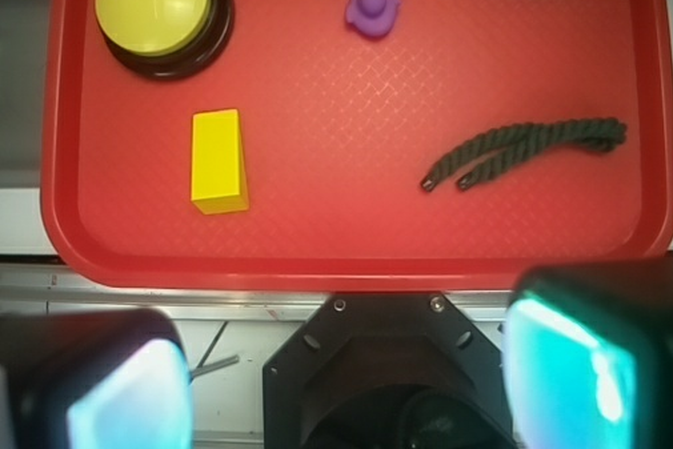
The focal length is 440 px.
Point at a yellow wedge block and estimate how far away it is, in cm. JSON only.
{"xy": [220, 163], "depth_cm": 26.1}
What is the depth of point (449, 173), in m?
0.280
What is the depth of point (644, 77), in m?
0.287
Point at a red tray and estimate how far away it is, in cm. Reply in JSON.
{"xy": [348, 239], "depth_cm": 27.9}
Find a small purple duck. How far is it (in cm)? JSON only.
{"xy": [373, 8], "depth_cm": 27.2}
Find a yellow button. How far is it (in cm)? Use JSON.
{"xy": [153, 0], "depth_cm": 24.7}
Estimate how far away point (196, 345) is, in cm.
28.2
